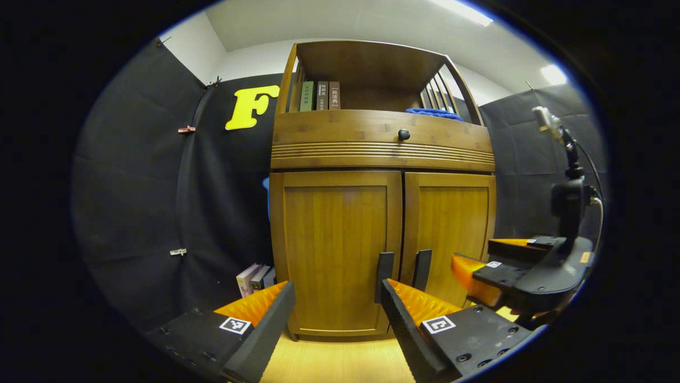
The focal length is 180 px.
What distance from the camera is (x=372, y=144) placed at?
1.223 feet

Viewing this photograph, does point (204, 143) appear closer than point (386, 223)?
No

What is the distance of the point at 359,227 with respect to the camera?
37.6cm

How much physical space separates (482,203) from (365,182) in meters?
0.32

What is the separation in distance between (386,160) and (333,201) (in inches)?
5.87

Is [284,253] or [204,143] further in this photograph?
[204,143]

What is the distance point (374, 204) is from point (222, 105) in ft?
3.51

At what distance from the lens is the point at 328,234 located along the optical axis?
376 millimetres

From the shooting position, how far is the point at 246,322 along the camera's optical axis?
0.220ft

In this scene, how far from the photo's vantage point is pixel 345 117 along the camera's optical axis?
0.38 meters

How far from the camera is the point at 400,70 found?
0.61m

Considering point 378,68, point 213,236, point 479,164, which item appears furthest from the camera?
point 213,236

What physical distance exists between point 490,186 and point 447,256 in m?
0.24

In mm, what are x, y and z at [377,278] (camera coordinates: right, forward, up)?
(82, 346, -215)

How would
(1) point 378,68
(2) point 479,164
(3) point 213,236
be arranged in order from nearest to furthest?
(2) point 479,164
(1) point 378,68
(3) point 213,236

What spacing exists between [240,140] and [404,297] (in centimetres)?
97.6

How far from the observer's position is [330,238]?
0.38 metres

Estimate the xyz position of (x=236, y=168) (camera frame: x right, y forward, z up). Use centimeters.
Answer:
(-51.8, 79.2, 13.3)

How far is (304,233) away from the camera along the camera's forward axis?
0.38 metres

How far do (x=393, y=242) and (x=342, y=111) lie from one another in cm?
35.6

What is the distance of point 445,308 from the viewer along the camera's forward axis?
0.258ft

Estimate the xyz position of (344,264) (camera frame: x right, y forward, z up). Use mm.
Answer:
(11, 374, -186)
